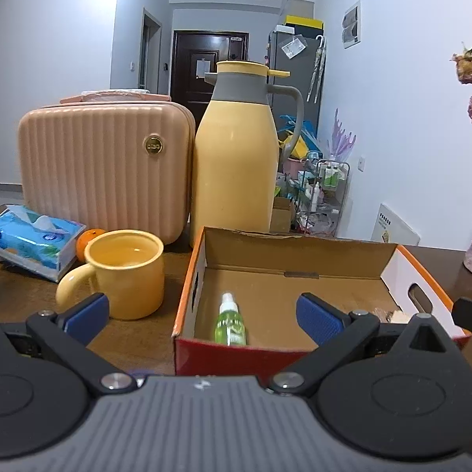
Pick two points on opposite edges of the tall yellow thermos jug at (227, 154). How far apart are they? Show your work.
True size ≈ 13.2 cm
Edge pixels: (194, 149), (278, 162)
Size in the image = √((278 - 194)² + (162 - 149)²) = 85 px
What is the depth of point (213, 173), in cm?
43.4
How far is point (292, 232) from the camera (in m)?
2.299
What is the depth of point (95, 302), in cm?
12.3
